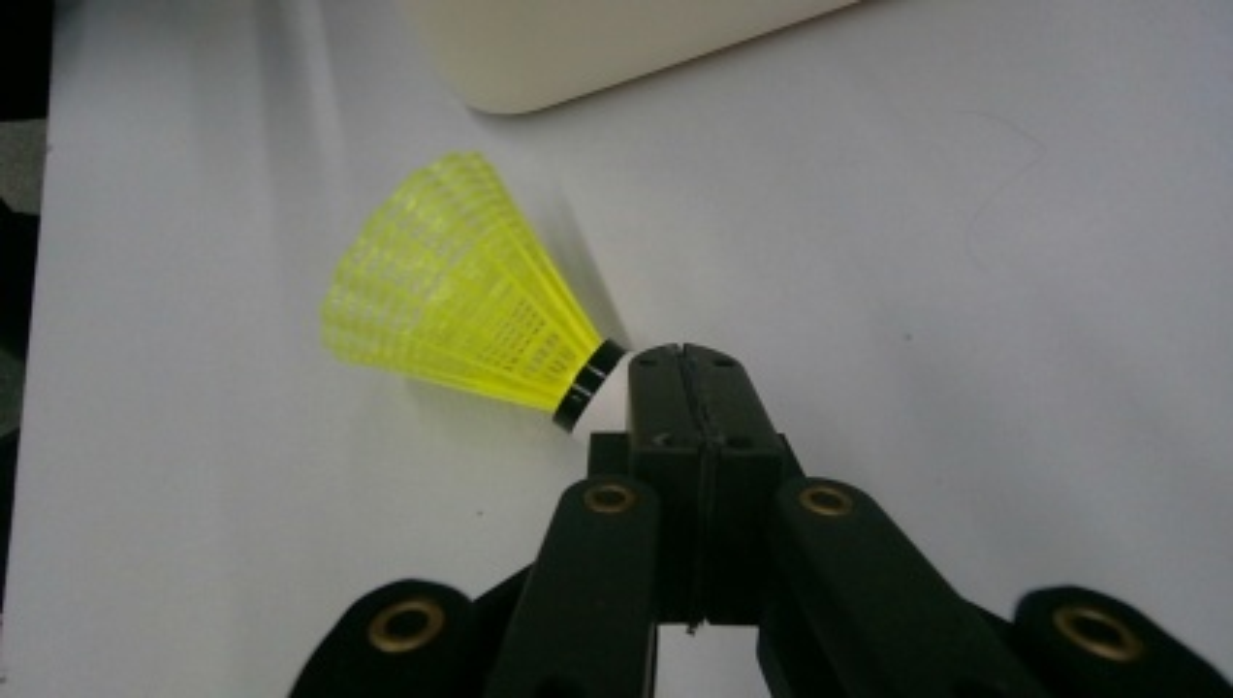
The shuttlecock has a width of 5.9 centimetres.
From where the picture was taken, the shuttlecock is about 15.3 centimetres away.
